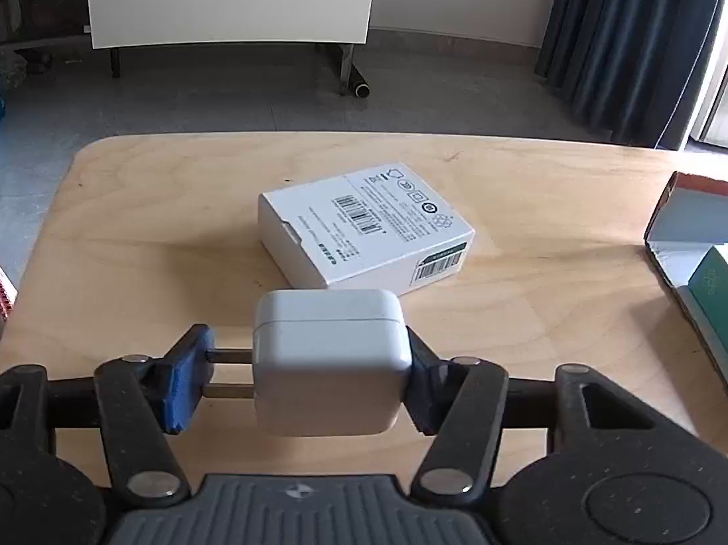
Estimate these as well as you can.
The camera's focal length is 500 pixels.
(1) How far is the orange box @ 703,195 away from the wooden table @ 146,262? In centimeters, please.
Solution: 32.1 centimetres
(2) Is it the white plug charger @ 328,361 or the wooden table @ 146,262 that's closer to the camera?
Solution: the white plug charger
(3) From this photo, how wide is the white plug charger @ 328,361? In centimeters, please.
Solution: 3.8 centimetres
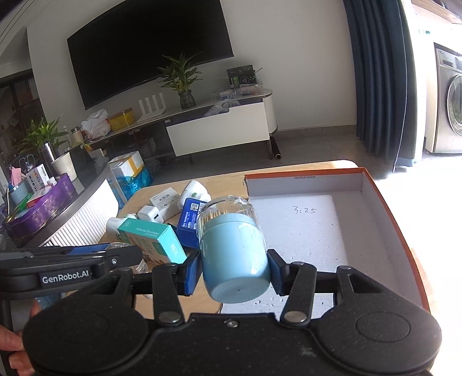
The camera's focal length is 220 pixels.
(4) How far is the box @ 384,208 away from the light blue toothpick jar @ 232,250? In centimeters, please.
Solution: 25.4 centimetres
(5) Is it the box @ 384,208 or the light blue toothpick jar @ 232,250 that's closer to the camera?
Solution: the light blue toothpick jar
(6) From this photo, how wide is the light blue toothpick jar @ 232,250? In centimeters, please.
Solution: 3.8 centimetres
